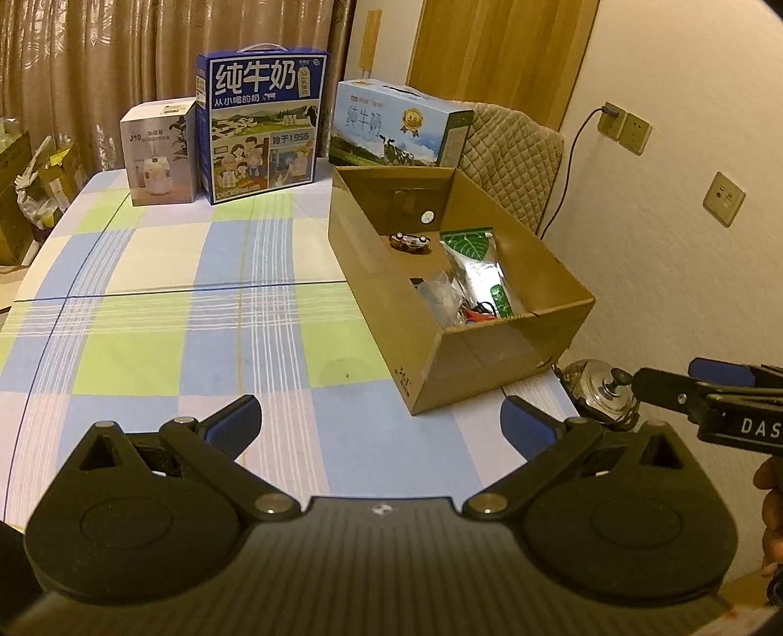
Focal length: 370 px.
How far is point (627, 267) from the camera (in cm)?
76.4
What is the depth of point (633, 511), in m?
0.048
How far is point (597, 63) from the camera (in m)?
0.702
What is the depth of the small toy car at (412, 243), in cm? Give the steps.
Actual size ≈ 6.5 cm
Edges: (389, 241), (429, 246)
Apparent size = √((429 - 389)² + (246 - 241)²) = 40 px
Distance from the camera = focal length · actual size / apparent size = 370 · 6.5 / 40 = 60.1 cm
